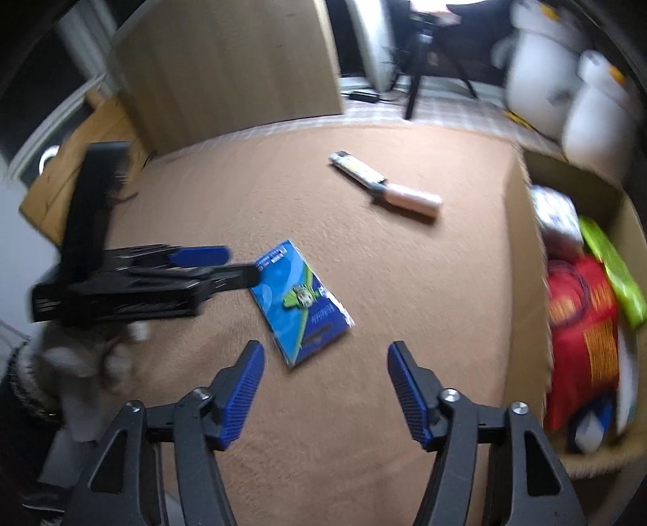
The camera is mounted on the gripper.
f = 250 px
The z-distance from the camera to the spot at pixel (483, 184) is 22.3 cm.
From the lens, the flat blue plastic packet at (301, 301) is about 20.8 cm away.
The offset in depth of the spot at pixel (138, 361) relative to the spot at pixel (291, 484) is 9.1 cm.
In the real scene, the brown cardboard box at (526, 258) and the flat blue plastic packet at (301, 301) are separated by 18.5 cm, point to point.
The depth of the tan carpeted tabletop at (364, 405) is 16.3 cm.
In camera coordinates, the brown cardboard box at (526, 258) has a depth of 14.1 cm.
